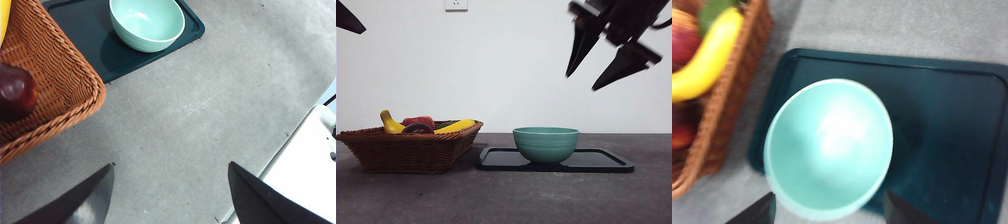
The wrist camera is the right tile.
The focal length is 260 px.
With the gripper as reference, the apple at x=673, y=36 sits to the left.
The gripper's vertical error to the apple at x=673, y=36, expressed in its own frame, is 7cm up.
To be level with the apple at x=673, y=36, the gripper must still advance 26cm.
